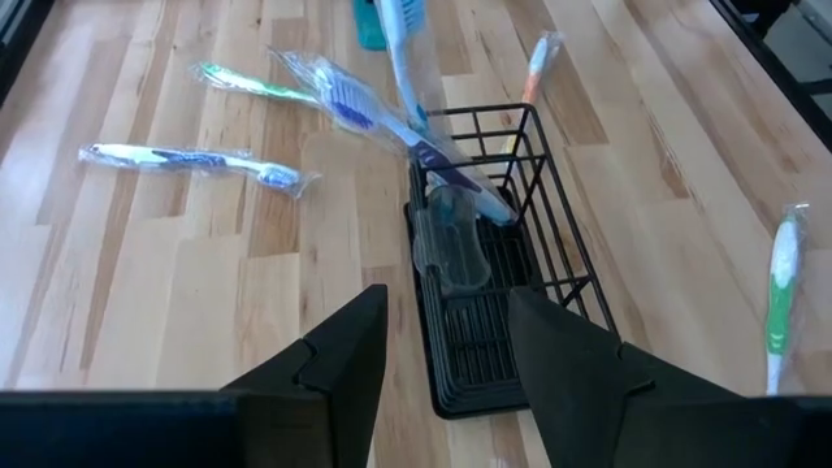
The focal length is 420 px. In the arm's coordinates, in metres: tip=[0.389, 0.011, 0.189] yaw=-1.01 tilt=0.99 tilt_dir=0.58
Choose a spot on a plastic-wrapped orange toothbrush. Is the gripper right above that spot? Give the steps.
Plastic-wrapped orange toothbrush: at (547, 47)
Where the gripper would land: (447, 445)
Error right in the image ≈ 0.115 m
Error up in the image ≈ 0.352 m
Image right, in the arm's axes = (cos(yaw), sin(yaw)) = (cos(-1.01), sin(-1.01)) = (0.532, -0.847)
Image up, in the arm's axes = (-sin(yaw), cos(yaw)) = (0.847, 0.532)
Move = error right · image right + error up · image up = 0.115 · (0.532, -0.847) + 0.352 · (0.847, 0.532) = (0.359, 0.090) m
Goal = tip + move = (0.389, 0.011) + (0.359, 0.090) = (0.748, 0.101) m
Distance to move = √(0.359² + 0.090²) = 0.370 m
Lined up (within 0.02 m)? 0.370 ≥ 0.02, so no
